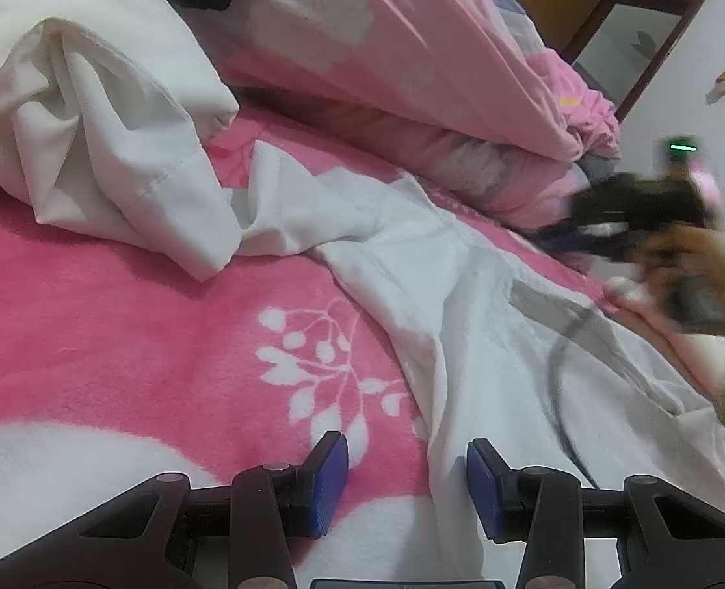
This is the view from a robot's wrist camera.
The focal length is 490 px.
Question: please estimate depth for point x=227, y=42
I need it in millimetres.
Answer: 444

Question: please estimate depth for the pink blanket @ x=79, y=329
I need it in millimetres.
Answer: 133

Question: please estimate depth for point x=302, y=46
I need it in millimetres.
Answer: 472

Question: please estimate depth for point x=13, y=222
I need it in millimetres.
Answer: 153

